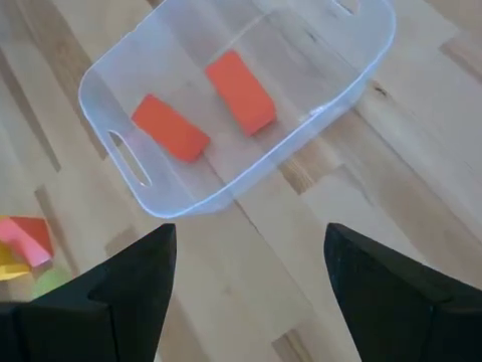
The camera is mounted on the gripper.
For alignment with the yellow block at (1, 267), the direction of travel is left.
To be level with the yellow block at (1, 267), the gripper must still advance 0.167 meters.
